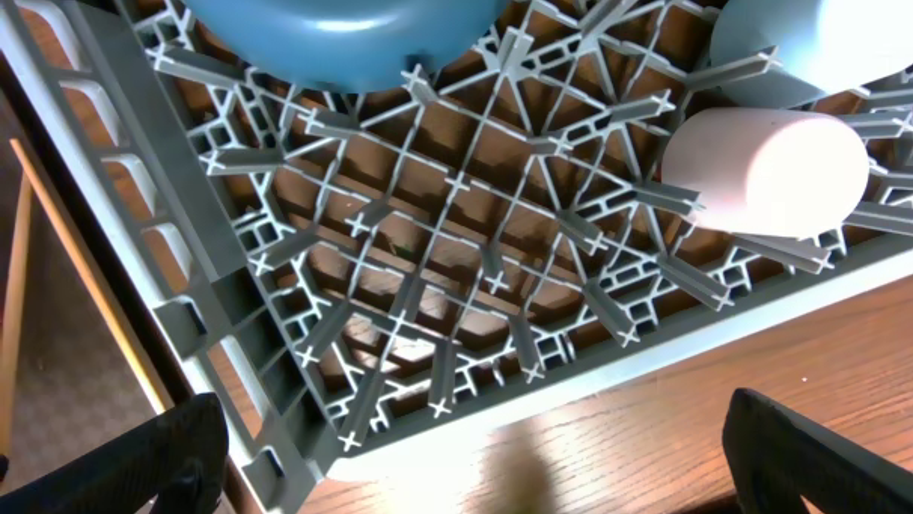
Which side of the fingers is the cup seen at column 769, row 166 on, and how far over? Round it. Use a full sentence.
Lining my fingers up with the cup seen at column 769, row 166 takes a sideways move of 13 centimetres right.
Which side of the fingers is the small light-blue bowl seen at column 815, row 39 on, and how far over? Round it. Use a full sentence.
Lining my fingers up with the small light-blue bowl seen at column 815, row 39 takes a sideways move of 15 centimetres right.
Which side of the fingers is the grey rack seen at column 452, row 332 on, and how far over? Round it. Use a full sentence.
Lining my fingers up with the grey rack seen at column 452, row 332 takes a sideways move of 2 centimetres left.
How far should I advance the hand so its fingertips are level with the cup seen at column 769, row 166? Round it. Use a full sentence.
For the fingertips to be even with the cup seen at column 769, row 166, the arm must advance 15 centimetres.
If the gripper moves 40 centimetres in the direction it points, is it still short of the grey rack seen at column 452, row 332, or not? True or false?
False.
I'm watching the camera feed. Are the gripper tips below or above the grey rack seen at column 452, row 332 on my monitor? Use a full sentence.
The gripper tips appear below the grey rack seen at column 452, row 332 in the picture.
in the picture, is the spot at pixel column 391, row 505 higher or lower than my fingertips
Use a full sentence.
In the picture, the spot at pixel column 391, row 505 appears lower than the fingertips.
